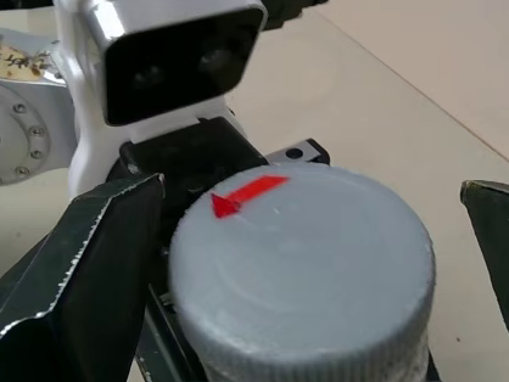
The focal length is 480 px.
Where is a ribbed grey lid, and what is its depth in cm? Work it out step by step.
Pixel: (302, 292)
Endpoints: (172, 287), (433, 272)
Size in pixels = √((433 - 172)² + (287 - 272)²) = 261 px
Physical size ≈ 4.2 cm
Distance = focal length · physical size / size in pixels = 480 · 4.2 / 261 = 7.7 cm
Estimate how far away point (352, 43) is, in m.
0.48
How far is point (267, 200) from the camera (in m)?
0.09
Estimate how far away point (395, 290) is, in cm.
7.4
